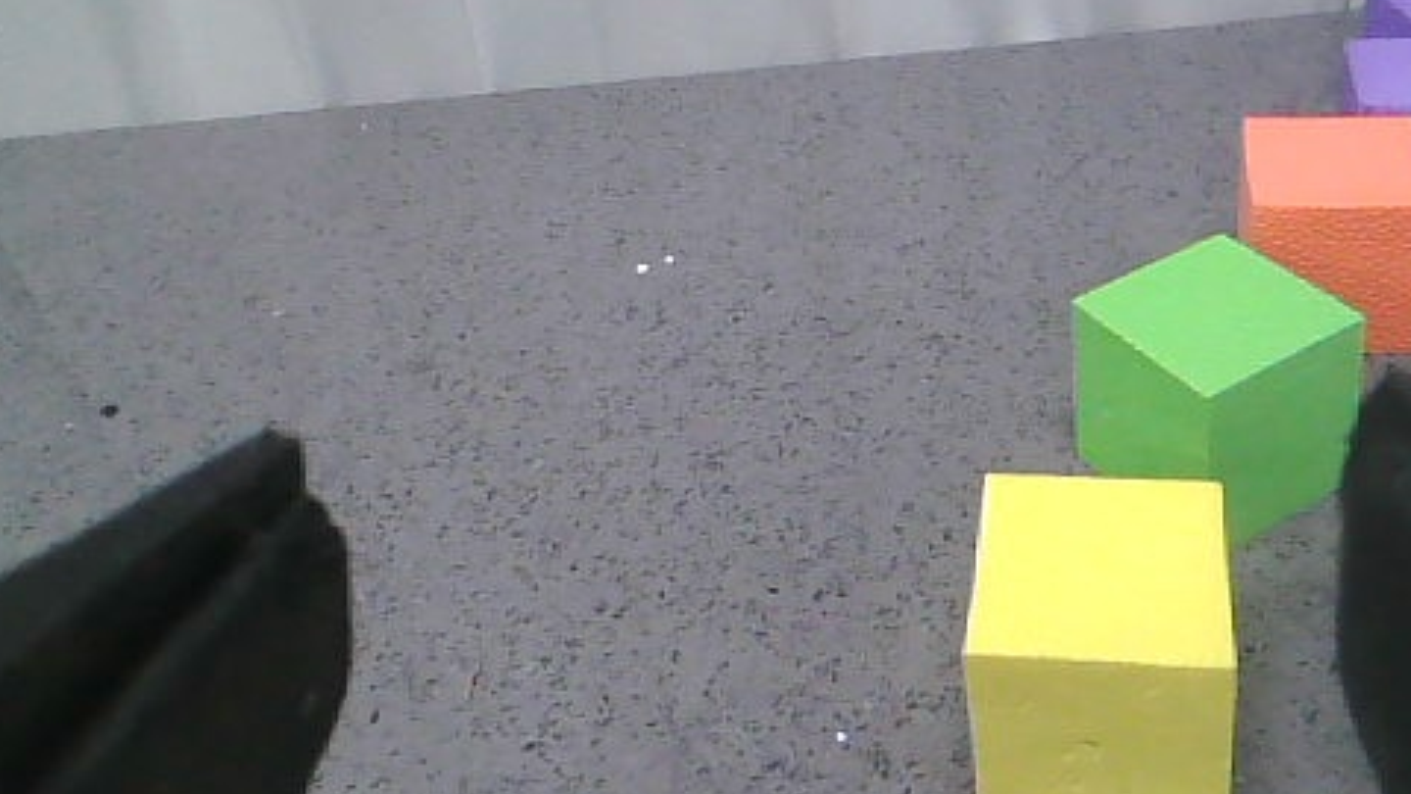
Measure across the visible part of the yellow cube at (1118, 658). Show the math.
True span ≈ 5.9 cm
Edges: (965, 654), (1235, 662)
Span in the image = √((1235 - 965)² + (662 - 654)²) = 270 px
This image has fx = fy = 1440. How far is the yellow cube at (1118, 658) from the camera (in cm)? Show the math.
Depth = focal length · true span / span in the image = 1440 · 5.9 / 270 = 31.5 cm
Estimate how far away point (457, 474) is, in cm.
49.5
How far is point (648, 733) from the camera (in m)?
0.393
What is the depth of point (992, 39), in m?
0.742
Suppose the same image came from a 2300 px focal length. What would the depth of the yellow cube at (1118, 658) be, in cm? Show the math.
Depth = focal length · true span / span in the image = 2300 · 5.9 / 270 = 50.3 cm
